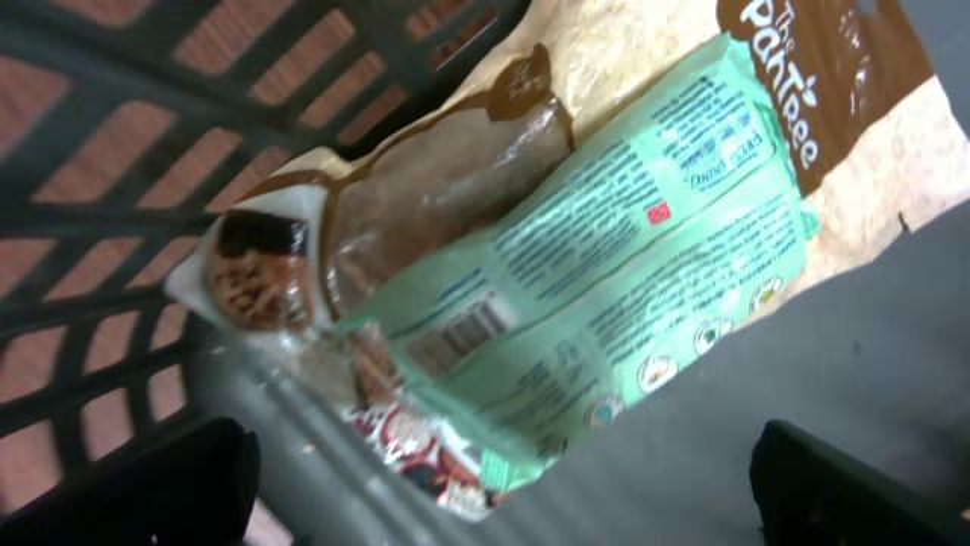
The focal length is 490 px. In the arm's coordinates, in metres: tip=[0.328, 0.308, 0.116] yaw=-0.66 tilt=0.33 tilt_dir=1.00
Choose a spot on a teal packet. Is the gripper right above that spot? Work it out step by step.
Teal packet: pixel (550, 317)
Where the gripper would land: (486, 386)
Gap right in the image ~ 0.017 m
Gap up in the image ~ 0.019 m
Image right, in the arm's axes = (cos(yaw), sin(yaw)) = (cos(-0.66), sin(-0.66)) = (0.790, -0.613)
Image up, in the arm's axes = (-sin(yaw), cos(yaw)) = (0.613, 0.790)
Move = gap right * image right + gap up * image up = 0.017 * (0.790, -0.613) + 0.019 * (0.613, 0.790) = (0.025, 0.005) m
Goal = tip + move = (0.328, 0.308) + (0.025, 0.005) = (0.353, 0.313) m
Distance to move = sqrt(0.025**2 + 0.005**2) = 0.025 m
Lined up (within 0.02 m)? 0.025 >= 0.02, so no
